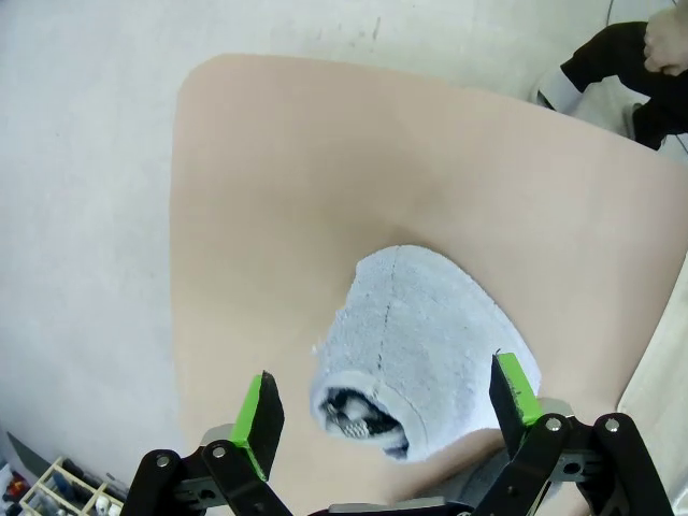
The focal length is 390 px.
(1) How far off is the spot at pixel 434,24 from whoever took this picture, in centimeters? Number only.
Solution: 96.6
(2) Does the gap between the lens and the spot at pixel 139,134 exceed 290 centimeters?
Solution: no
(3) distance camera the spot at pixel 596,364
Report lengths in centimeters. Number only.
Solution: 29.5
(4) distance camera the spot at pixel 282,369
Report lengths in centimeters. Number only.
Solution: 35.2
